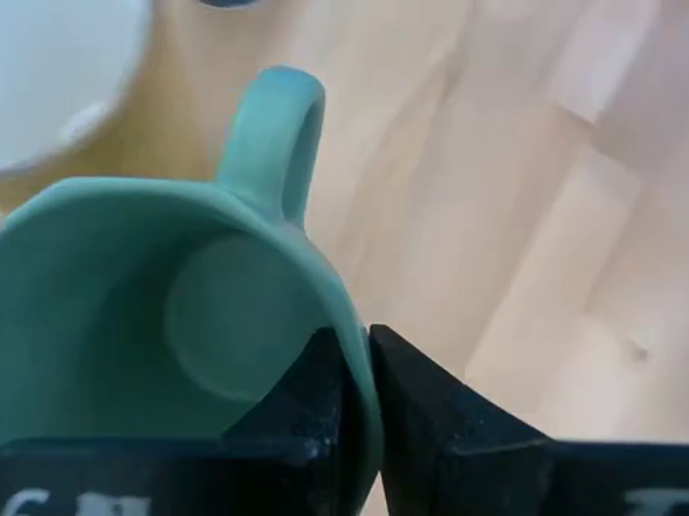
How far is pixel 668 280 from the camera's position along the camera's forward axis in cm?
31.0

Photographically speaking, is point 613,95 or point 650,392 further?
point 613,95

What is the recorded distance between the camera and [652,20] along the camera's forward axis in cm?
34.0

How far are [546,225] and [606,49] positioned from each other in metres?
0.135

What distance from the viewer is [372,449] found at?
0.266 feet

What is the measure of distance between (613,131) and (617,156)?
0.059 feet

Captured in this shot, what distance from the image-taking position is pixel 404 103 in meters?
0.256

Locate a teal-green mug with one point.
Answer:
[131,344]

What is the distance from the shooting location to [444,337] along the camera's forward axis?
285mm

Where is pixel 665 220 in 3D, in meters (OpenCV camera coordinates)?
(0.207, -0.025, 0.317)

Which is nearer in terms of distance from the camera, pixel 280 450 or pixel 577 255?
pixel 280 450

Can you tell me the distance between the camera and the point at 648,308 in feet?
1.002

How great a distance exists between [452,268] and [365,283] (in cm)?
5.5

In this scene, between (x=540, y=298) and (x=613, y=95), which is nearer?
(x=540, y=298)

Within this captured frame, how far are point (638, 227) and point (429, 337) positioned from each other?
0.157 meters

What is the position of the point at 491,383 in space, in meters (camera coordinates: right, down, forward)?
(0.087, 0.075, 0.284)

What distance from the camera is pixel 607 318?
11.83 inches

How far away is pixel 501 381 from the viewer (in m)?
0.285
